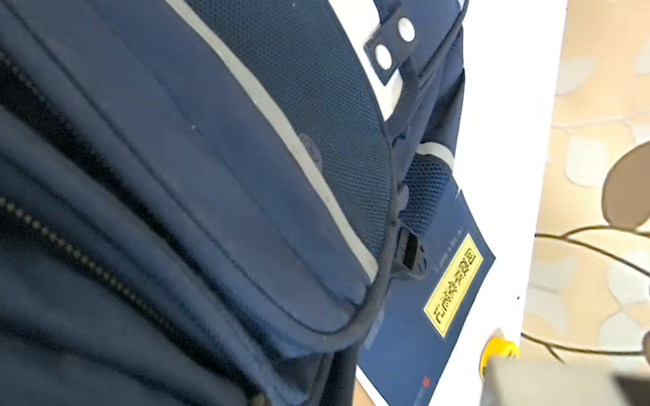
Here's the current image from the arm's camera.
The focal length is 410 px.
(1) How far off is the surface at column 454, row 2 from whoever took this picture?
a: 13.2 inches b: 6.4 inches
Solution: a
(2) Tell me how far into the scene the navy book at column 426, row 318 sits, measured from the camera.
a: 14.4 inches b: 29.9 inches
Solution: a
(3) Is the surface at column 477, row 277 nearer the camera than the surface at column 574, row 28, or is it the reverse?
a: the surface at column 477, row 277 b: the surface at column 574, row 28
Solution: a
